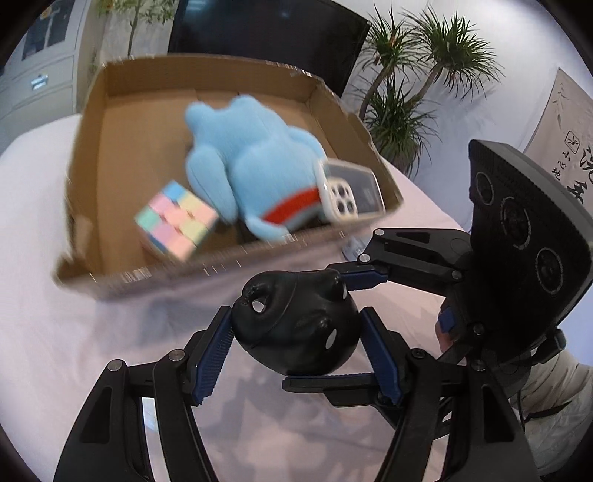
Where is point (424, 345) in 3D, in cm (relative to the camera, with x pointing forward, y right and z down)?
(24.5, 17.2, 13.3)

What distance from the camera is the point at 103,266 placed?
171 millimetres

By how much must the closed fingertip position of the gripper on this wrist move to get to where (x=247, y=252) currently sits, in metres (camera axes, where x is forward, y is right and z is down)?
(0.059, -0.039, -0.028)

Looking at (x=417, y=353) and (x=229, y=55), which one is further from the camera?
(x=229, y=55)

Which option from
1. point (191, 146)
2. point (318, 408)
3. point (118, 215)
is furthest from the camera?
point (191, 146)

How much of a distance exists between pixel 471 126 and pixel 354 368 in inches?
75.70

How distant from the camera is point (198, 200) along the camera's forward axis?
19.1 centimetres

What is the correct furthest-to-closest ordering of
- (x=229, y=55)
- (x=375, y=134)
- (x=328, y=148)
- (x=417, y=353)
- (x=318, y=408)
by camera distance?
1. (x=375, y=134)
2. (x=229, y=55)
3. (x=328, y=148)
4. (x=318, y=408)
5. (x=417, y=353)

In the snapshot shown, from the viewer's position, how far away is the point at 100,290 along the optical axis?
12.5cm

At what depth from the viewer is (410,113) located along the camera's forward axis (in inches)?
47.37

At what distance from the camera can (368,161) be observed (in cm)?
36.6

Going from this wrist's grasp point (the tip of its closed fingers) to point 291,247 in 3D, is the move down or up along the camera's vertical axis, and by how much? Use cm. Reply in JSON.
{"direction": "up", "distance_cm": 3.2}

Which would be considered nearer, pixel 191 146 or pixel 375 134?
pixel 191 146

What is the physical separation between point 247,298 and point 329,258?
7.72 inches

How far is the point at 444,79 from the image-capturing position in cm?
114.3

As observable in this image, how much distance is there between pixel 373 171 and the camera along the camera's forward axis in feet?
1.192

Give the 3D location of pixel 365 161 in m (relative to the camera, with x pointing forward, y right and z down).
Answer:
(0.373, 0.125, -0.148)

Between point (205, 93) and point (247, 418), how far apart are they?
473mm

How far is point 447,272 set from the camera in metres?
0.119

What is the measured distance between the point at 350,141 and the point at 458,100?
66.06 inches

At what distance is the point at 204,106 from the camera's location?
0.227m

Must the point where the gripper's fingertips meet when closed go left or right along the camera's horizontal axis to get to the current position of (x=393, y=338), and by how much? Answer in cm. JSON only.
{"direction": "right", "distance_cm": 4.2}

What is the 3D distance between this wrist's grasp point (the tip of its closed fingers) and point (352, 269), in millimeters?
43

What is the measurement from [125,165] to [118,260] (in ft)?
0.409

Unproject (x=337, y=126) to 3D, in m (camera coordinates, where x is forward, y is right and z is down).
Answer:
(0.405, 0.085, -0.234)

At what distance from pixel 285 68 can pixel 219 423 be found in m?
0.546

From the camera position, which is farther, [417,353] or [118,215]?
[118,215]
